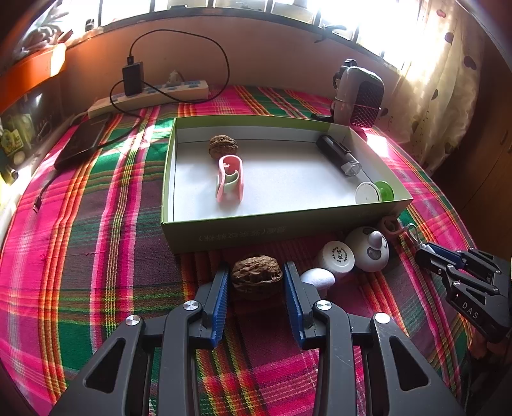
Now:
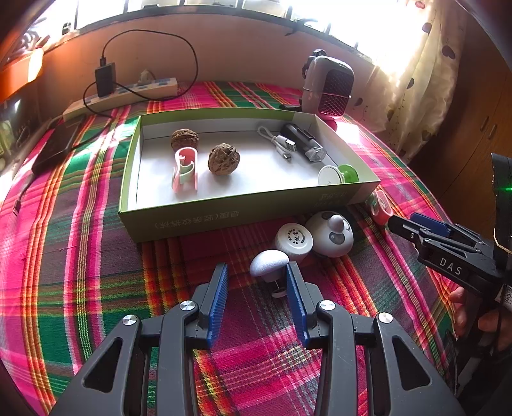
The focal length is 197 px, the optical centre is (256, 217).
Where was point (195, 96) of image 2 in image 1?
[227, 101]
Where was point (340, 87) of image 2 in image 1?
[371, 98]
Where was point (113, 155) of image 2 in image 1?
[144, 157]
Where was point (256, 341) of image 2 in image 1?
[296, 356]
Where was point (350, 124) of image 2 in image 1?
[379, 136]
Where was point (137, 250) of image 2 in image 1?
[175, 261]
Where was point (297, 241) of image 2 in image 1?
[340, 259]
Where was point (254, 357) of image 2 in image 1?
[293, 371]
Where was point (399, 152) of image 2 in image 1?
[422, 165]
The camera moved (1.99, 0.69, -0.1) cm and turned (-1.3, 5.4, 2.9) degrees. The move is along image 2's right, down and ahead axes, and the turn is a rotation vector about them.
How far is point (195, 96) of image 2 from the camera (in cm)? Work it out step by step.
In image 1: (227, 101)
Lens distortion: too large to triangulate
Estimated depth ≈ 31.8 cm
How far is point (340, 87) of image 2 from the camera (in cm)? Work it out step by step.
In image 1: (371, 98)
Lens distortion: too large to triangulate
Estimated depth ≈ 28.8 cm
